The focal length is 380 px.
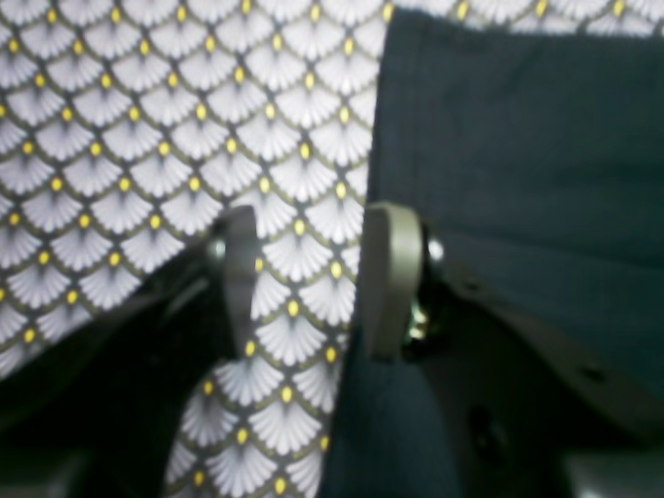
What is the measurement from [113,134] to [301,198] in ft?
0.37

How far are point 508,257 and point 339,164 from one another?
0.09m

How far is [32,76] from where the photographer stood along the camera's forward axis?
0.21 metres

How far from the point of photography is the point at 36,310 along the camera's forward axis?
0.19 m

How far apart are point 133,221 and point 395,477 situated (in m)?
0.18

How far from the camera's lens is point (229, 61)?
205mm

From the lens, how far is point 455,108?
0.632 feet

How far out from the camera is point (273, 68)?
0.20 m

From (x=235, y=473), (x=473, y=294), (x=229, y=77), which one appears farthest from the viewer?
(x=229, y=77)

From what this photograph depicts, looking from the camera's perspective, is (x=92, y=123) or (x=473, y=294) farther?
(x=92, y=123)

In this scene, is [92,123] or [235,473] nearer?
[235,473]

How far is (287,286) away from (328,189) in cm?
5.2

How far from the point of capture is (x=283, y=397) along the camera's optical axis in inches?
6.85

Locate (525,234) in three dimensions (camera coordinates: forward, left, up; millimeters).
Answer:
(179, -90, 7)

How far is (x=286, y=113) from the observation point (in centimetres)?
19.8

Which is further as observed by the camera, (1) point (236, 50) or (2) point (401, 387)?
(1) point (236, 50)

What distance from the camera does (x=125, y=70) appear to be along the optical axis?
8.22 inches

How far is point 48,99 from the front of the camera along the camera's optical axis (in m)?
0.21

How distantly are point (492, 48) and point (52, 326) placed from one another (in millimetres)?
268

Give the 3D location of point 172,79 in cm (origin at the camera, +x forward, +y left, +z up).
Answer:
(20.6, 8.9, 9.4)

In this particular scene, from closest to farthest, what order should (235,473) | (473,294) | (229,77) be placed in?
(473,294), (235,473), (229,77)

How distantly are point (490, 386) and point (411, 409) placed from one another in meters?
0.11

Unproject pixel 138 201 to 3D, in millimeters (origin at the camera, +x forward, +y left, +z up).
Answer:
(194, 103, 25)
